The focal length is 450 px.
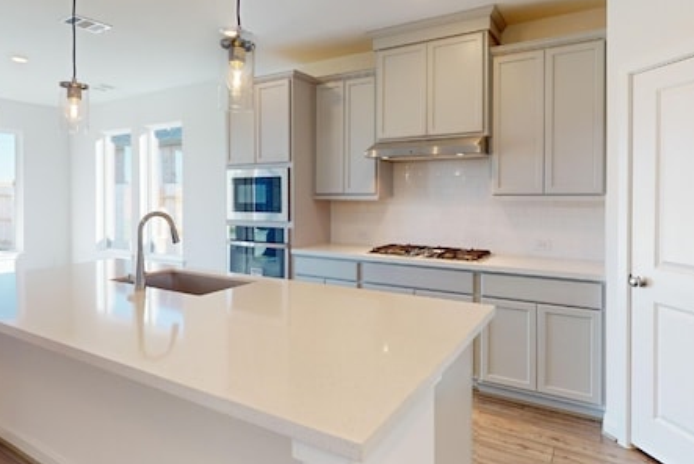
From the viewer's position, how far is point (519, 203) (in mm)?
3508

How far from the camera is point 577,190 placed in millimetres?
3005

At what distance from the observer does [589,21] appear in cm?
315

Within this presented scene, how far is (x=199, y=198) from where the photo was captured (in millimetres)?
5379

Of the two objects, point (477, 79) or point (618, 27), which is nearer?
point (618, 27)

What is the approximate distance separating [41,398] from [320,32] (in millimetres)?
3081

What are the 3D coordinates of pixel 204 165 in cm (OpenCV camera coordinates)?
(-171, -81, 531)

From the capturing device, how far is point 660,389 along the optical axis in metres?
2.44

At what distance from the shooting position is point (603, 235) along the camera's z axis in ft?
10.6

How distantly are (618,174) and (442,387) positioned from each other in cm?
185

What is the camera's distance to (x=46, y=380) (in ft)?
7.47

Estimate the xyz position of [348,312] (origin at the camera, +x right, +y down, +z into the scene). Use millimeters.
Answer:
(5, 309, 1788)

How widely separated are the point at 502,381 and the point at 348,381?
2358 mm

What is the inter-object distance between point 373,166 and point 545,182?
1.36 m

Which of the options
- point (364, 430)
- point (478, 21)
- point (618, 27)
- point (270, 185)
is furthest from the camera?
point (270, 185)

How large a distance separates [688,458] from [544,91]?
220cm

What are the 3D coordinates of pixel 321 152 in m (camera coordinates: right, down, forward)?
(-0.23, -0.73, 4.06)

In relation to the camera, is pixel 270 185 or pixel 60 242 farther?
pixel 60 242

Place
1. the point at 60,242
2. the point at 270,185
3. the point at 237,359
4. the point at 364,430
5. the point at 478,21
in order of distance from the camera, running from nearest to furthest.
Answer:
the point at 364,430, the point at 237,359, the point at 478,21, the point at 270,185, the point at 60,242

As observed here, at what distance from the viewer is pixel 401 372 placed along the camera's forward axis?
46.6 inches

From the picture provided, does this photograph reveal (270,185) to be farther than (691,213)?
Yes

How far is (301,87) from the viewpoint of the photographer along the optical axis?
12.9 feet

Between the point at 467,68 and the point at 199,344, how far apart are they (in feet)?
8.96
